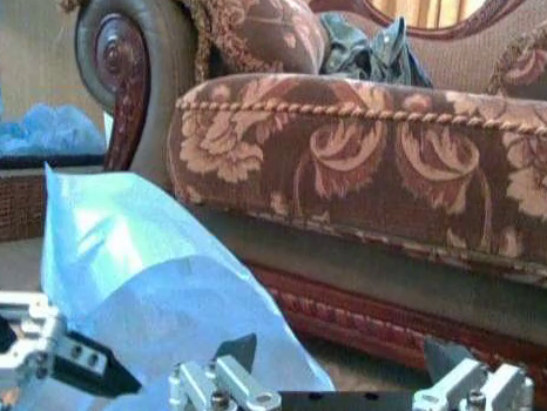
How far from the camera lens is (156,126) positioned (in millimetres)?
905

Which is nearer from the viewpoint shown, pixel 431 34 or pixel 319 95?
pixel 319 95

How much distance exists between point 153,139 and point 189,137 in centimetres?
16.2

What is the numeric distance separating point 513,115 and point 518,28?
3.306ft

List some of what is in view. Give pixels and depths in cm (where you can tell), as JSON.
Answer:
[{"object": "garbage bag", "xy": [147, 276]}, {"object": "wicker basket", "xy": [6, 189], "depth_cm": 129.8}]

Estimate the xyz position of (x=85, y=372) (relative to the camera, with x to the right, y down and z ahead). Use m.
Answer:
(-0.114, 0.076, 0.242)

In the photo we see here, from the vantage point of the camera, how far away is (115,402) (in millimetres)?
251

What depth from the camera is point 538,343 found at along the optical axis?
626mm

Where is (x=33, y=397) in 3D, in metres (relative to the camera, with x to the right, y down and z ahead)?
(-0.142, 0.086, 0.240)

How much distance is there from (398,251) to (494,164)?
0.186 metres

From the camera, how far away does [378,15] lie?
1551 mm

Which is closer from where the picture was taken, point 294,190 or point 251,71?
point 294,190

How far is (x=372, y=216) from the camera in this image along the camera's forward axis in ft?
2.109

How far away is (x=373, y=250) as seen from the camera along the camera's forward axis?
72.6 cm

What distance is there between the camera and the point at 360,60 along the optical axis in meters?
1.201

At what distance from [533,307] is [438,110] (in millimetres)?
311

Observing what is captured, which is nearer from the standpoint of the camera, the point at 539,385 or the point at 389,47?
the point at 539,385

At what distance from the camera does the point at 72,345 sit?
242mm
